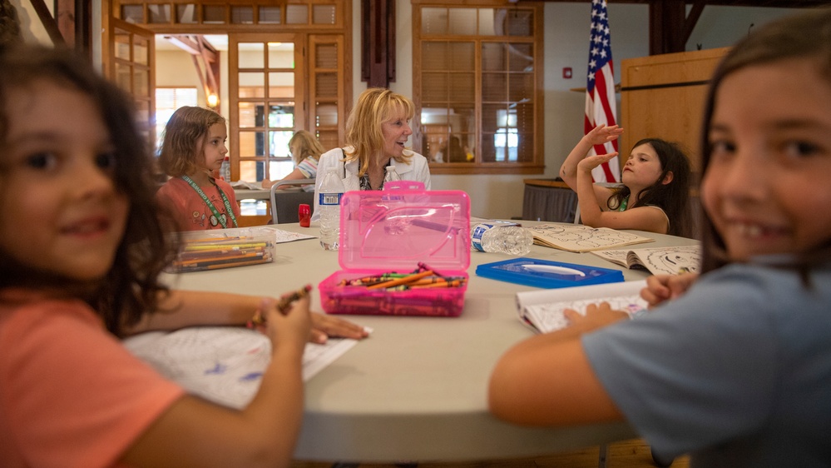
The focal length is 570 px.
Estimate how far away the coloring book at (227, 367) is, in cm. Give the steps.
Endpoints: (124, 343), (356, 343)
True span ~ 26.9 cm
Apparent span = 356 - 124 = 232 px
Depth = focal length * true span / apparent span = 570 * 26.9 / 232 = 66.1 cm
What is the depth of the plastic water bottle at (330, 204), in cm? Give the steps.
Endpoints: (335, 167), (325, 249)
True span ~ 22.6 cm
Apparent span = sqrt((335 - 325)**2 + (249 - 167)**2) = 83 px
Depth = focal length * true span / apparent span = 570 * 22.6 / 83 = 155.2 cm
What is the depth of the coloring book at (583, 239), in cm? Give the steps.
Endpoints: (532, 235), (652, 241)
True span ~ 35.0 cm
Apparent span = sqrt((652 - 532)**2 + (241 - 235)**2) = 120 px
Depth = focal length * true span / apparent span = 570 * 35.0 / 120 = 166.2 cm
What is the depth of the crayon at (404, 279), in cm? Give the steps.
Endpoints: (370, 289), (433, 272)
True span ~ 10.4 cm
Apparent span = sqrt((433 - 370)**2 + (289 - 272)**2) = 65 px
Depth = focal length * true span / apparent span = 570 * 10.4 / 65 = 91.2 cm
